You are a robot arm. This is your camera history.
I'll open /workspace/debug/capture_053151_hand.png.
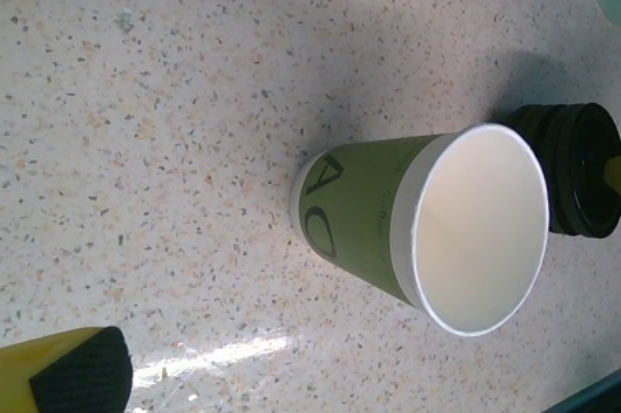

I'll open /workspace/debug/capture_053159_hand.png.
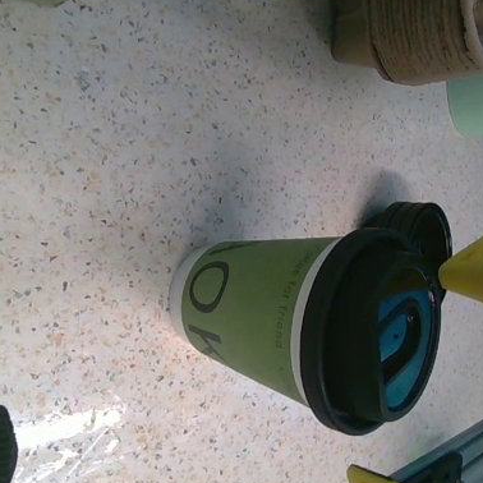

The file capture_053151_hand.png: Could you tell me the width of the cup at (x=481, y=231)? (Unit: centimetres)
The breadth of the cup at (x=481, y=231) is about 7.7 centimetres.
